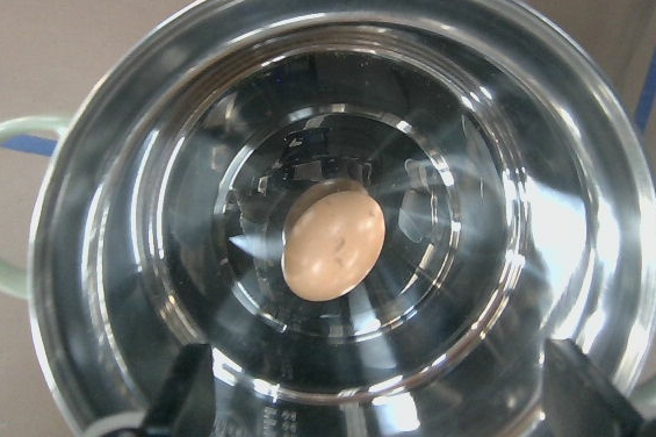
Right now, the pot located at (x=391, y=76) is 0.173 m from the gripper tips.
